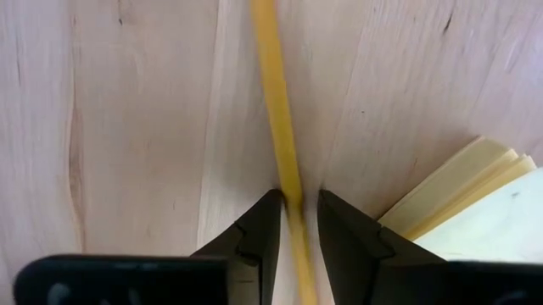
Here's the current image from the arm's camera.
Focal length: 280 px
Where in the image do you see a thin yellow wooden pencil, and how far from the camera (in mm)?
<280, 145>, 98 millimeters
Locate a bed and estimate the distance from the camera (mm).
bed not visible
